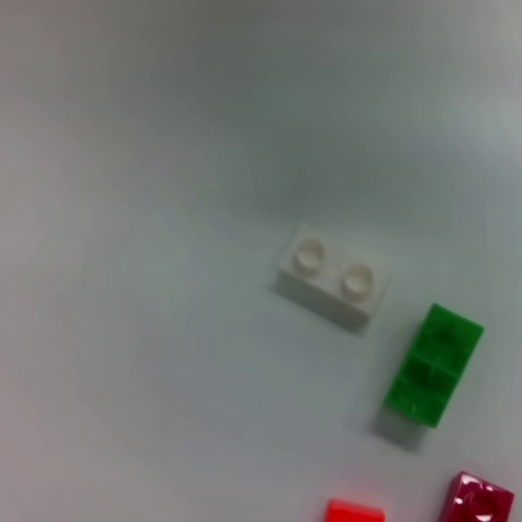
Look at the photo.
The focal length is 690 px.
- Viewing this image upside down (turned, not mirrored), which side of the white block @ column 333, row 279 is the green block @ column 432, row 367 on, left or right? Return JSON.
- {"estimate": "left"}
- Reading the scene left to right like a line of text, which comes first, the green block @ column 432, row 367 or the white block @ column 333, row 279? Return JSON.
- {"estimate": "the white block"}
